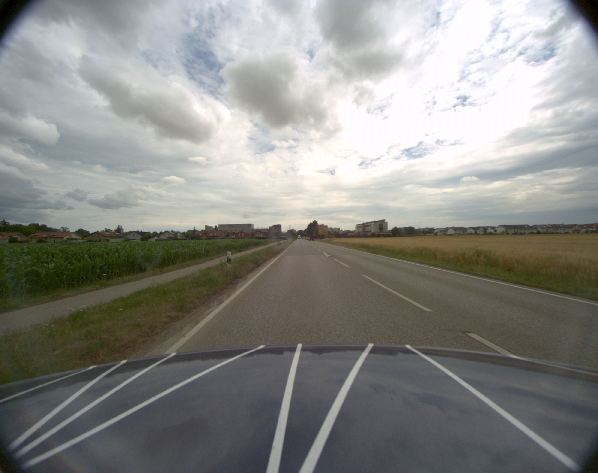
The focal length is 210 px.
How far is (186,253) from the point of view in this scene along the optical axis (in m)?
16.4

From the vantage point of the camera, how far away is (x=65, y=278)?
26.4 feet

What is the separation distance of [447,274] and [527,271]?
8.04 ft

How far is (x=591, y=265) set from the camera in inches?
257

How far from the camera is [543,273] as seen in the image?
7.28m

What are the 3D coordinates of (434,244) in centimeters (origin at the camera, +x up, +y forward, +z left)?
(-49, 1817, -1164)

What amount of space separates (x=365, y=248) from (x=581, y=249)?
49.4 ft

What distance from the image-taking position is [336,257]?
16.3m

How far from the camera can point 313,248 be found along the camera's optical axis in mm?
28769

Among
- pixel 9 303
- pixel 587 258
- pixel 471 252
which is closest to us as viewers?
pixel 9 303

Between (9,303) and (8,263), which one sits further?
(8,263)

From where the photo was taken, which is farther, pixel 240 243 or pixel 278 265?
pixel 240 243

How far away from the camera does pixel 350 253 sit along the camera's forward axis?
2074 cm

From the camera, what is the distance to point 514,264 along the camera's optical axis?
26.7ft

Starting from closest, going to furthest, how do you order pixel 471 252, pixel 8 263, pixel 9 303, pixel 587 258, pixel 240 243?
pixel 9 303 → pixel 8 263 → pixel 587 258 → pixel 471 252 → pixel 240 243

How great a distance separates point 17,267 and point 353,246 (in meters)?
27.8

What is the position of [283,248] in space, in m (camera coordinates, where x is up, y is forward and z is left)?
(-1.23, 26.25, 2.09)

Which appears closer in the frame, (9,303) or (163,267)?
(9,303)

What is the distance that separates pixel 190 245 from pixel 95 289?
11.5 metres

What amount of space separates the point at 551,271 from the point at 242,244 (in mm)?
30956

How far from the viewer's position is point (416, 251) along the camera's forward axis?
14562mm

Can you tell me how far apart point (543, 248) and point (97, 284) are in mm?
23217

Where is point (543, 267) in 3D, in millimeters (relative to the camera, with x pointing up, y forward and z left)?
(-984, 7296, -8451)
